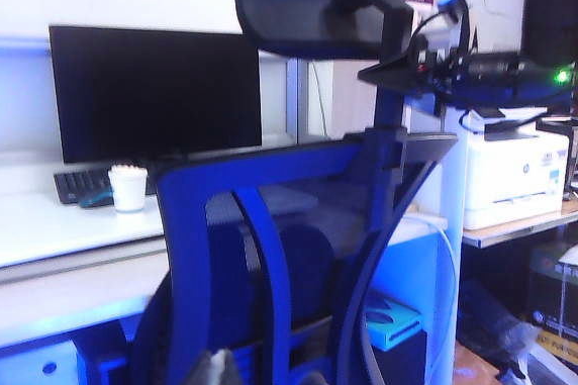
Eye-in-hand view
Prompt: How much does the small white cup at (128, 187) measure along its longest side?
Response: 9.6 cm

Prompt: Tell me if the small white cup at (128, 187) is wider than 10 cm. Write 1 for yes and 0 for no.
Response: 0

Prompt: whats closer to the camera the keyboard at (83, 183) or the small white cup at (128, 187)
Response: the small white cup

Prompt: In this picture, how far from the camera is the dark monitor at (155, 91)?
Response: 121.4 cm

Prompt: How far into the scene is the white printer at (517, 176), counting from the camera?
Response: 127.2 cm

